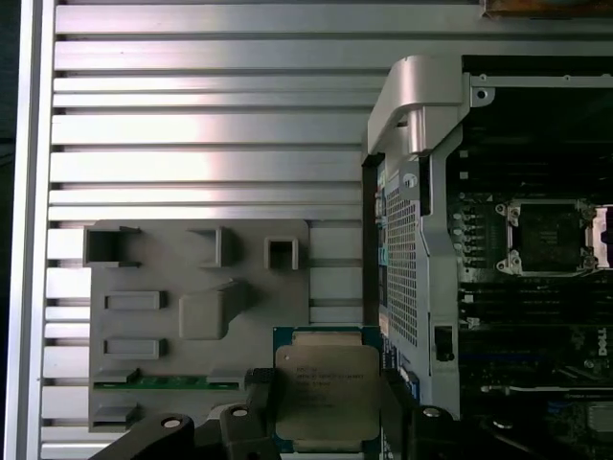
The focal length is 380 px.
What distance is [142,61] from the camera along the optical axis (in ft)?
1.306

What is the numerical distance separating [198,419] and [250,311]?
0.378 feet

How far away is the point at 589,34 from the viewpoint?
1.309ft

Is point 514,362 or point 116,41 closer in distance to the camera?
point 514,362

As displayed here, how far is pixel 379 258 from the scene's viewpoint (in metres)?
0.359

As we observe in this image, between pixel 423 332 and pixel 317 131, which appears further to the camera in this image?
pixel 317 131

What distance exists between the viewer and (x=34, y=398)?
0.379 meters

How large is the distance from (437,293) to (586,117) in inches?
8.19

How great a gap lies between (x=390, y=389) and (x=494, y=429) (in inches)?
1.47

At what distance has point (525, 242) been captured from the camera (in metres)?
0.363

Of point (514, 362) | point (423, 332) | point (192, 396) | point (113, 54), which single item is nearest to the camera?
point (423, 332)

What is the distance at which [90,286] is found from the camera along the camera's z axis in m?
0.380

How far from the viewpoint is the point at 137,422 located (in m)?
0.369

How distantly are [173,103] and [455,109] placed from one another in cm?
29.1

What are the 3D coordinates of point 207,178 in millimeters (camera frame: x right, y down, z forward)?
(-100, -57, 391)

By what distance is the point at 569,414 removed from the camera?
35.8 cm

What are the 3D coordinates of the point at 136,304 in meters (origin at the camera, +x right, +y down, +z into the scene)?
(-0.164, 0.069, 0.369)

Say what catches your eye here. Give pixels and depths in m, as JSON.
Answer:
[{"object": "green memory stick", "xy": [164, 382], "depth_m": 0.359}, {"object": "cpu", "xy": [326, 388], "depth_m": 0.152}, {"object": "grey parts fixture", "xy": [192, 317], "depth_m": 0.239}, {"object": "empty socket", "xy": [551, 235], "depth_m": 0.363}, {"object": "case wall", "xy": [417, 106], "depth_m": 0.224}]
